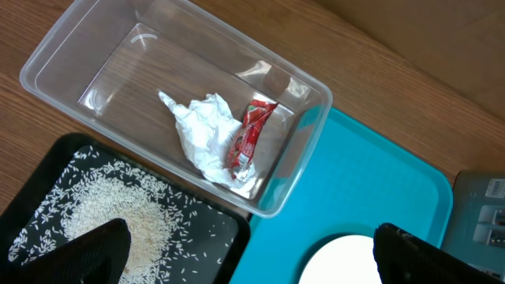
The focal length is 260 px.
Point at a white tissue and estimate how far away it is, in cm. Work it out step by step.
Position in the image: (207, 126)
Opposite edges: (185, 152), (239, 128)
Apparent span = √((239 − 185)² + (152 − 128)²) = 59 px
True span ≈ 8.3 cm
Depth = focal length × true span / apparent span = 260 × 8.3 / 59 = 36.6 cm
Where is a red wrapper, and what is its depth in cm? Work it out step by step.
Position in the image: (260, 109)
Opposite edges: (237, 132), (256, 141)
Apparent span = √((256 − 237)² + (141 − 132)²) = 21 px
True span ≈ 3.0 cm
Depth = focal length × true span / apparent span = 260 × 3.0 / 21 = 37.1 cm
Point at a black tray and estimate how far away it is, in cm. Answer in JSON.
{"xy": [46, 177], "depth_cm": 32.6}
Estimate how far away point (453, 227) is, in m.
0.42
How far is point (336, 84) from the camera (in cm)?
44.9
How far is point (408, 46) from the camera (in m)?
0.46
